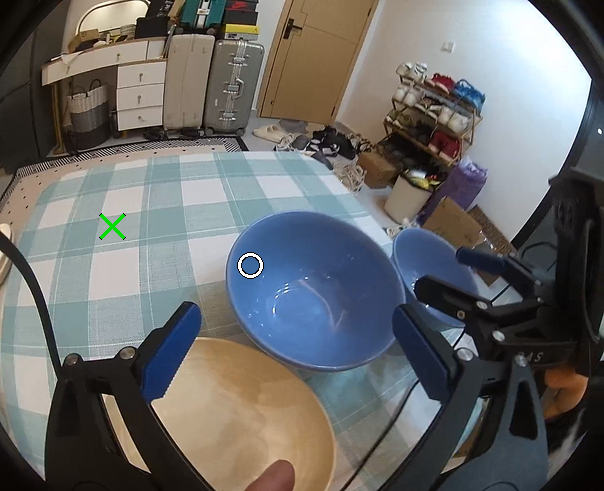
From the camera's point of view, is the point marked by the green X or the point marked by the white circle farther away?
The point marked by the green X.
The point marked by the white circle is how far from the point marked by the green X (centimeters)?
About 29.4 cm.
